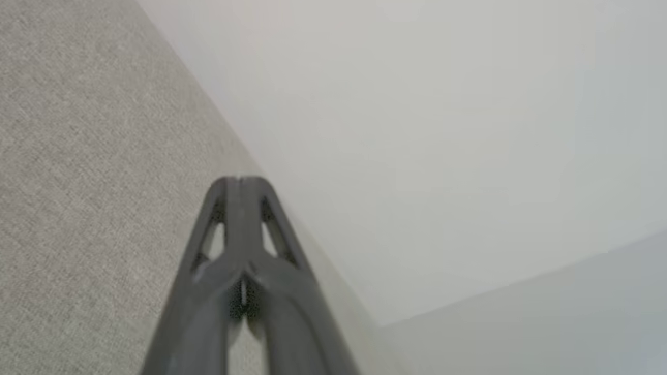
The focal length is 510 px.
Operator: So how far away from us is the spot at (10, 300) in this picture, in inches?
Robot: Its depth is about 7.0 inches.
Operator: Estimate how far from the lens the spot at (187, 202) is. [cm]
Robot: I'd estimate 32.0 centimetres.
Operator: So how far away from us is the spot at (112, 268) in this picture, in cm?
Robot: 23.3 centimetres, roughly.
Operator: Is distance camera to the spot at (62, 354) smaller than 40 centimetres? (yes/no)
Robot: yes
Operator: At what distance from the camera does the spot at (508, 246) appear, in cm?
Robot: I'd say 80.5 centimetres.
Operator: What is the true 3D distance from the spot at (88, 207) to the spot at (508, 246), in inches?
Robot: Just about 27.0 inches.
